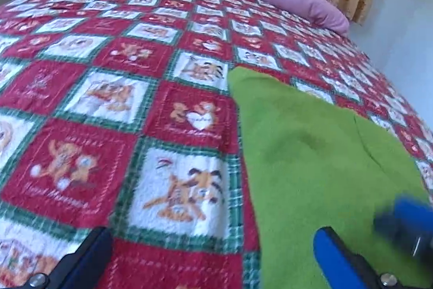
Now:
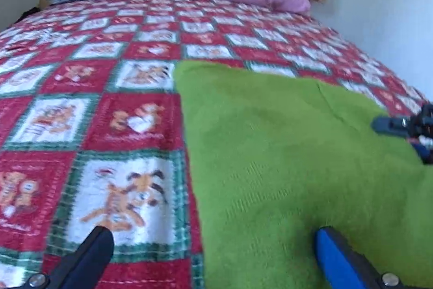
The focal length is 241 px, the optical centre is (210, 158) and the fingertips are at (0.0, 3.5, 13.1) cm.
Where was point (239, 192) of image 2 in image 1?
[287, 206]
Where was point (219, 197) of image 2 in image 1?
[271, 207]
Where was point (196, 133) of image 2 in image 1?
[253, 143]
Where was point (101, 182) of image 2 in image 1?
[163, 171]
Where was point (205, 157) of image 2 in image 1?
[261, 167]
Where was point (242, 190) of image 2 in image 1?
[290, 204]
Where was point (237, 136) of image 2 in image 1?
[287, 153]
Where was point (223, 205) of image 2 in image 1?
[274, 214]
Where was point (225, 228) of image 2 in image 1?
[275, 234]
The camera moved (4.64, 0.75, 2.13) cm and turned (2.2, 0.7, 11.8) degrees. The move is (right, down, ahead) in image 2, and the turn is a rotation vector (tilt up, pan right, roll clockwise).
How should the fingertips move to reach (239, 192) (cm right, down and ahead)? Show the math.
Same point in image 1: (287, 206)
Lens distortion: too large to triangulate
Estimated depth ≈ 13.1 cm
Right of the camera = (x - centre x) * depth / focal length = (239 - 210) * 13.1 / 241 = 1.6 cm
Down from the camera = (y - centre y) * depth / focal length = (192 - 158) * 13.1 / 241 = 1.8 cm
From the fingertips = (right, down, depth) - fingertips = (1.6, 1.8, 13.1) - (0.0, 3.5, 13.1) = (1.6, -1.7, 0.0) cm
If I closed now, would that point be between the fingertips? maybe
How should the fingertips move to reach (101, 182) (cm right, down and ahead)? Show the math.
Same point in image 1: (163, 171)
Lens distortion: too large to triangulate
Estimated depth ≈ 16.9 cm
Right of the camera ≈ -8.3 cm
Down from the camera ≈ 1.8 cm
From the fingertips = (right, down, depth) - fingertips = (-8.3, 1.8, 16.9) - (0.0, 3.5, 13.1) = (-8.3, -1.7, 3.8) cm
If I closed now, would that point be between the fingertips? no
